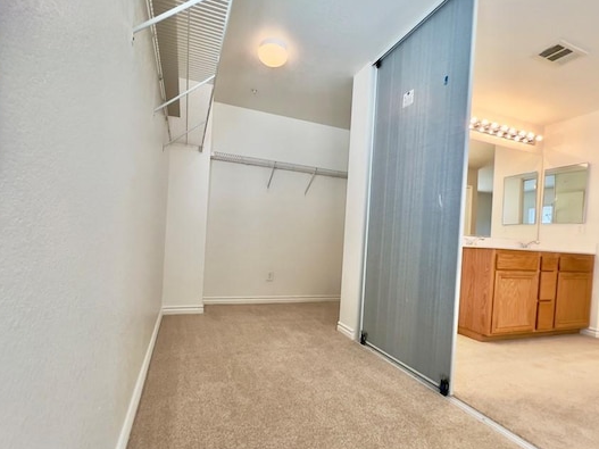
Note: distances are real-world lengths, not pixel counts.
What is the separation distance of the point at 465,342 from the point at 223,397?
2.25m

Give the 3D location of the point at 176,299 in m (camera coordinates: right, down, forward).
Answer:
(-1.28, 0.79, 2.90)

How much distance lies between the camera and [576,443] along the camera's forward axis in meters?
1.24

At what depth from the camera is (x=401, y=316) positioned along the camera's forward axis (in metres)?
1.97

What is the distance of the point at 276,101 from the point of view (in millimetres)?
3368

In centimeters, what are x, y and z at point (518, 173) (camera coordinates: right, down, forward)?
(264, -60, 354)

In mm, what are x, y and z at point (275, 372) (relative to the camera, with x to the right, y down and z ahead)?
(-154, 945, 1752)

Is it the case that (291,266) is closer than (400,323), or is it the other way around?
(400,323)

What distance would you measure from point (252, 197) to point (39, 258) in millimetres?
3219

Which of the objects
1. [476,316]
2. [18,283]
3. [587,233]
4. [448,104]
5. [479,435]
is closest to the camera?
[18,283]

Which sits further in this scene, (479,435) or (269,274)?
(269,274)

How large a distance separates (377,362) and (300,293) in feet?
6.31

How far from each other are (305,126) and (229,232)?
172cm

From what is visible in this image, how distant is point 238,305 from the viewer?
3454 millimetres

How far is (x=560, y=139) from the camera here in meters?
3.50

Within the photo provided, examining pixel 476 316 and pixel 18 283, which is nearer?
pixel 18 283

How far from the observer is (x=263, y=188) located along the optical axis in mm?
3692

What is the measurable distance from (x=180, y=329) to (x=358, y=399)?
5.45 feet

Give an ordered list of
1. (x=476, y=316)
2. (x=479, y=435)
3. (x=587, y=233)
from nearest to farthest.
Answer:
(x=479, y=435)
(x=476, y=316)
(x=587, y=233)

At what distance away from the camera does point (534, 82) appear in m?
2.72

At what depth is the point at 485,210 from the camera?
3368 millimetres

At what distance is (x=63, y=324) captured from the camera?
1.75 ft

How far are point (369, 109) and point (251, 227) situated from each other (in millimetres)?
1933
